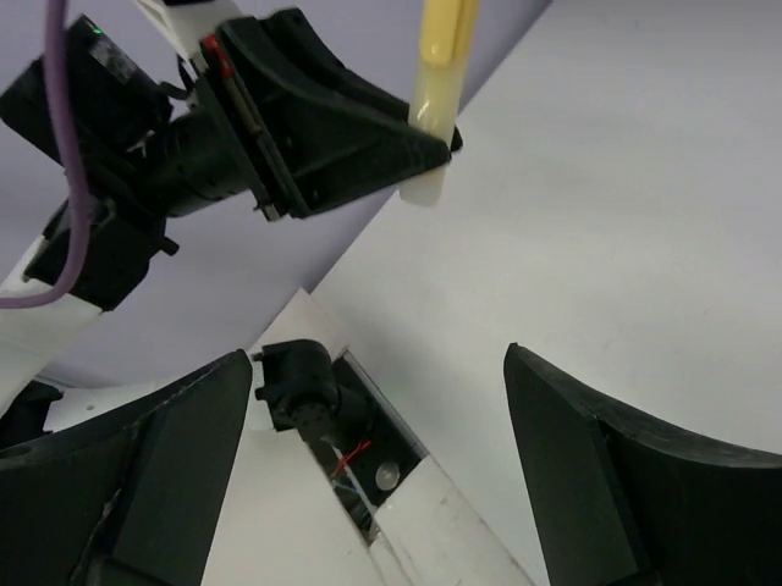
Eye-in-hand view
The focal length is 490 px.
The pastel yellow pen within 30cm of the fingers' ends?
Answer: Yep
